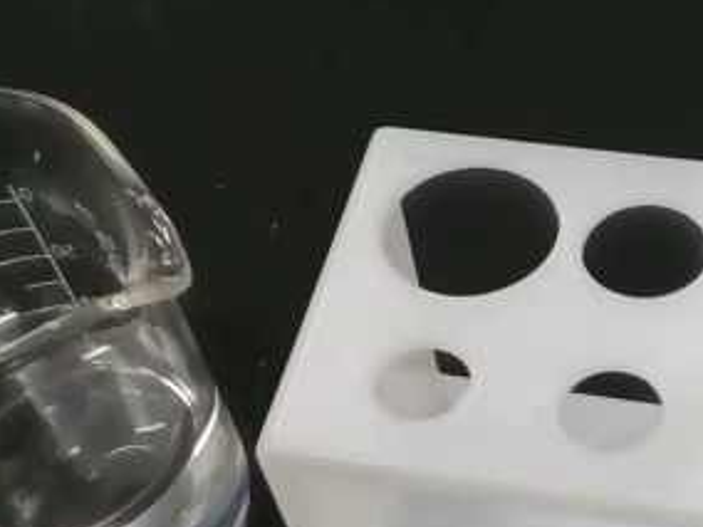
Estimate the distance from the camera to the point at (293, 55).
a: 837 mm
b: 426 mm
b
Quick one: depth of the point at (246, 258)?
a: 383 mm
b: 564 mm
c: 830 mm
a
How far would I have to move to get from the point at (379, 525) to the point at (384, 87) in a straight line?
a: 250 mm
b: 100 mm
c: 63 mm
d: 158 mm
d
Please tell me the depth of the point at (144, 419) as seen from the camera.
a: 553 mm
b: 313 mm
b
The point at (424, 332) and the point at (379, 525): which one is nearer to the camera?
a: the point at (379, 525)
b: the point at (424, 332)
b
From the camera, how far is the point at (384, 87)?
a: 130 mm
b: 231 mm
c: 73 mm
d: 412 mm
d
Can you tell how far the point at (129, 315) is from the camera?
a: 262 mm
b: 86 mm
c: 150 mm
a
